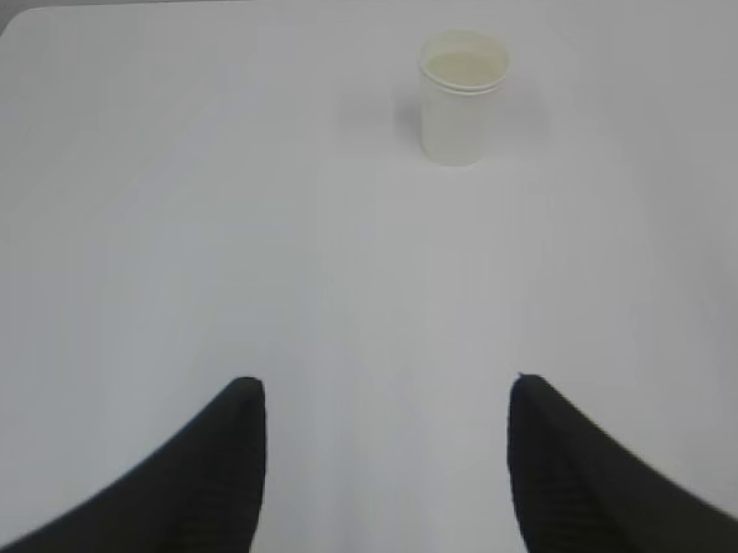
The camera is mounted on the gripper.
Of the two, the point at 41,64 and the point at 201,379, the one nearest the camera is the point at 201,379.
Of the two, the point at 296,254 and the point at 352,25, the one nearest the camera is the point at 296,254.
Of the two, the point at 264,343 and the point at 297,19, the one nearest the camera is the point at 264,343.
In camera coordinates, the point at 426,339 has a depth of 401mm.
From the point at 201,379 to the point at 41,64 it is 402mm.
